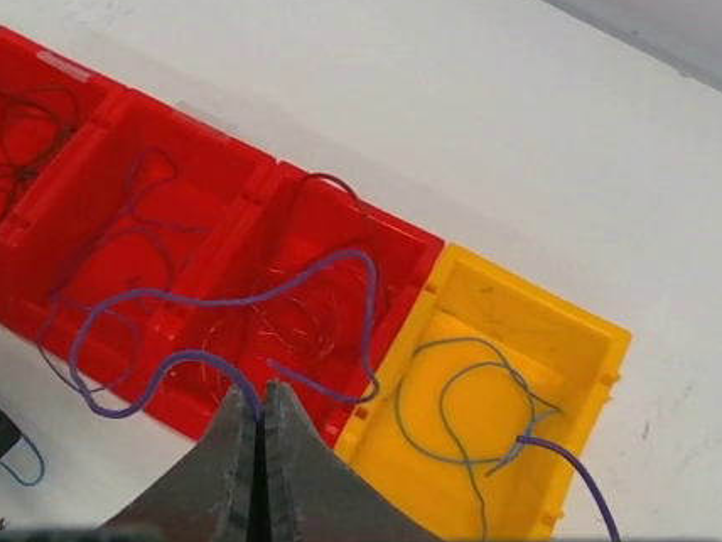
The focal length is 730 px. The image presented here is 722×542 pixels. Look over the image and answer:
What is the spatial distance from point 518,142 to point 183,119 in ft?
0.88

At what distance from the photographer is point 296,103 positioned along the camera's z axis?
598 millimetres

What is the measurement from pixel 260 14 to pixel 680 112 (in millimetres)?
357

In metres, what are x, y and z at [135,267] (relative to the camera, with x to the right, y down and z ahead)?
(-0.167, -0.003, 0.516)

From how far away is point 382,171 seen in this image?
1.889 ft

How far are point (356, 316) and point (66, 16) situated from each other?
0.38 m

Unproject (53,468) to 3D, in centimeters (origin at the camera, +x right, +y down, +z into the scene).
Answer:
(-20.6, 13.1, 45.4)

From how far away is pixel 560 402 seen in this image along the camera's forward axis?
47.7 centimetres

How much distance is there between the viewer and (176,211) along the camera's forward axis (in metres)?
0.54

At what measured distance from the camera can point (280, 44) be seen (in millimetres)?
624

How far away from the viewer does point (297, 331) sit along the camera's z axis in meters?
0.51

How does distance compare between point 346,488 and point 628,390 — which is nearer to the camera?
point 346,488

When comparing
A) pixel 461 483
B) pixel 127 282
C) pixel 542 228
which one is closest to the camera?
pixel 461 483

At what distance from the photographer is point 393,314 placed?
0.44 meters

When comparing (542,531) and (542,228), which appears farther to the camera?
(542,228)

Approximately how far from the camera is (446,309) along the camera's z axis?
51.7 centimetres

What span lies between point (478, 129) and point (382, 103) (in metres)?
0.08

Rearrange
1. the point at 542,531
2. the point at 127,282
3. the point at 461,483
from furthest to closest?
1. the point at 127,282
2. the point at 461,483
3. the point at 542,531

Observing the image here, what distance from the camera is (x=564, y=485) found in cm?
40.2

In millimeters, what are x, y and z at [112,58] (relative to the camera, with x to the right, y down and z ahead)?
(-215, -182, 604)

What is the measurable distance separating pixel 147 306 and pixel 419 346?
0.19 metres

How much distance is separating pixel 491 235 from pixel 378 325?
0.517 feet
